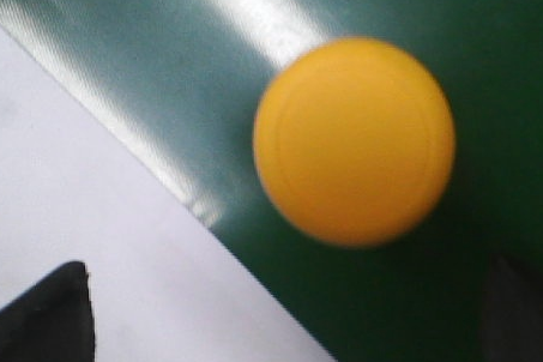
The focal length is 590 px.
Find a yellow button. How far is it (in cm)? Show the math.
Pixel: (355, 132)
Edge pixels: (283, 214), (427, 70)
Apparent size = sqrt((427 - 283)^2 + (214 - 70)^2) = 204 px
Real size ≈ 3.2 cm
Depth = focal length * real size / apparent size = 590 * 3.2 / 204 = 9.3 cm
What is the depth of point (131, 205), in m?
0.268
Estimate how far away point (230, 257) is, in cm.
26.5
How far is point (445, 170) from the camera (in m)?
0.091
